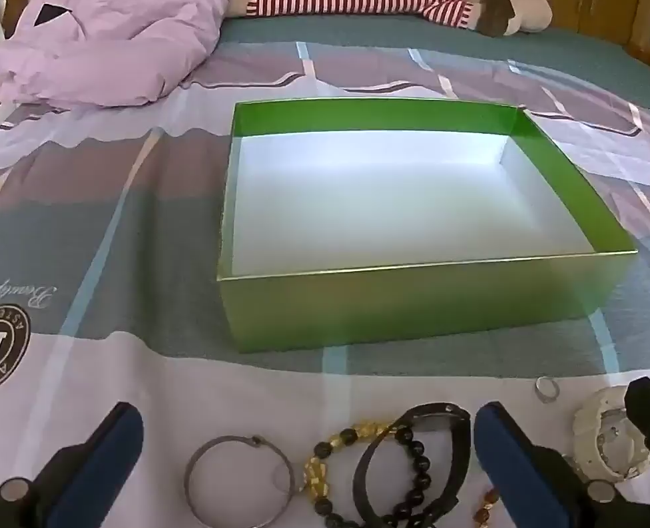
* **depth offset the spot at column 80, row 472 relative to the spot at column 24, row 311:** -19.7 centimeters
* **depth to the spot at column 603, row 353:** 25.4 centimeters
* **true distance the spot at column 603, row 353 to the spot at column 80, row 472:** 32.4 centimeters
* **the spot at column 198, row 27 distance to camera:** 58.3 centimeters
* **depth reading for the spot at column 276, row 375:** 24.3 centimeters
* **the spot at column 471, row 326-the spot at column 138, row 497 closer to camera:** The spot at column 138, row 497
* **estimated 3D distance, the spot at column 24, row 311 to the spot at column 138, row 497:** 18.8 centimeters
